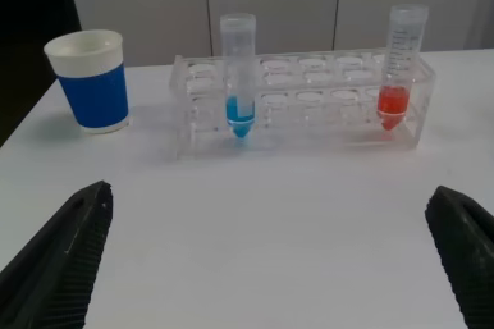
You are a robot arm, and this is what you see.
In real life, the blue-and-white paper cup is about 10.9 cm long.
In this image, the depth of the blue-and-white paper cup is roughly 39.5 cm.
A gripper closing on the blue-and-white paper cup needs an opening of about 6.3 cm.
